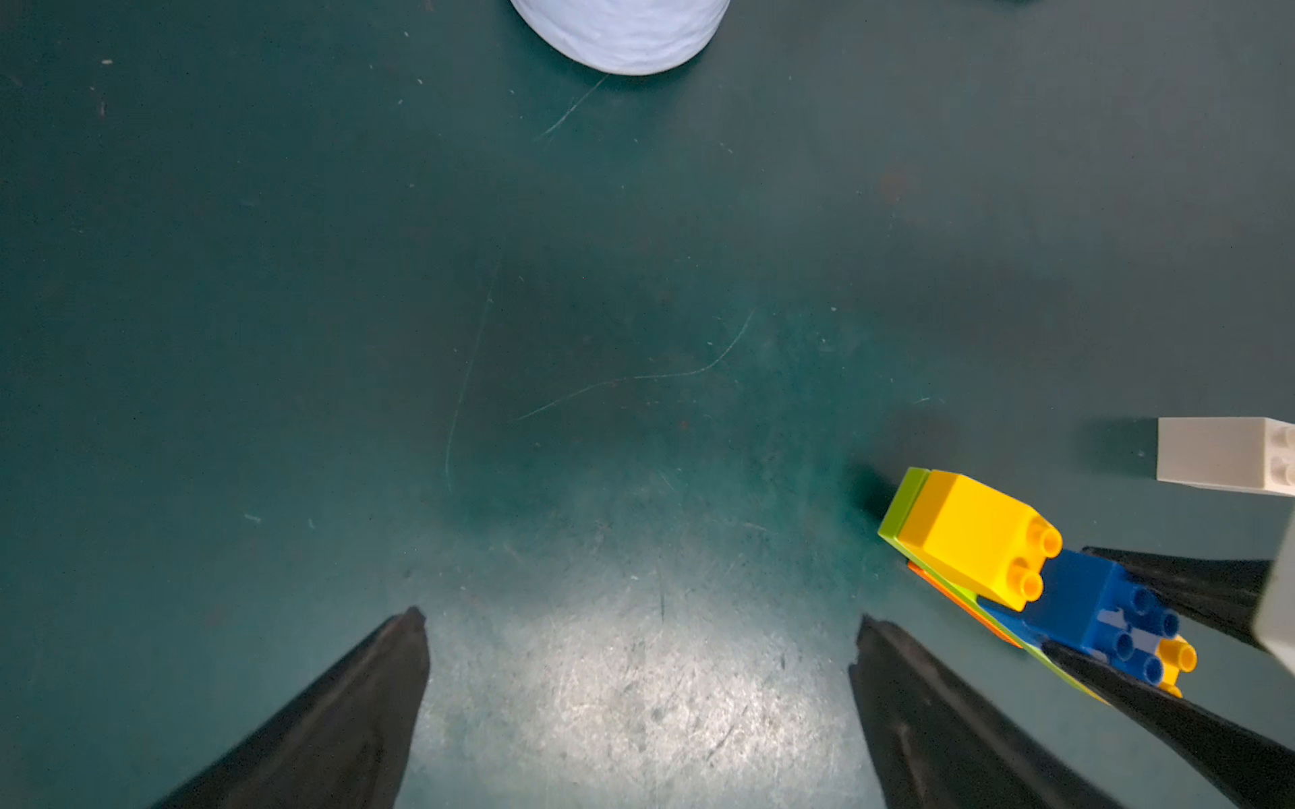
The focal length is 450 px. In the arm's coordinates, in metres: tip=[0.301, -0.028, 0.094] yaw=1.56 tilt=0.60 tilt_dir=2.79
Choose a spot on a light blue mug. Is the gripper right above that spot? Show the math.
Light blue mug: pixel (620, 37)
Where the gripper would land: (596, 551)
Error right in the picture ≈ 0.006 m
Error up in the picture ≈ 0.181 m
Picture right, in the arm's axes = (cos(yaw), sin(yaw)) = (cos(1.56), sin(1.56)) = (0.011, 1.000)
Picture up, in the arm's axes = (-sin(yaw), cos(yaw)) = (-1.000, 0.011)
Move = error right * picture right + error up * picture up = 0.006 * (0.011, 1.000) + 0.181 * (-1.000, 0.011) = (-0.181, 0.008) m
Goal = tip + move = (0.301, -0.028) + (-0.181, 0.008) = (0.120, -0.020) m
Distance to move = sqrt((-0.181)^2 + 0.008^2) = 0.181 m
Lined up (within 0.02 m)? 0.181 >= 0.02, so no
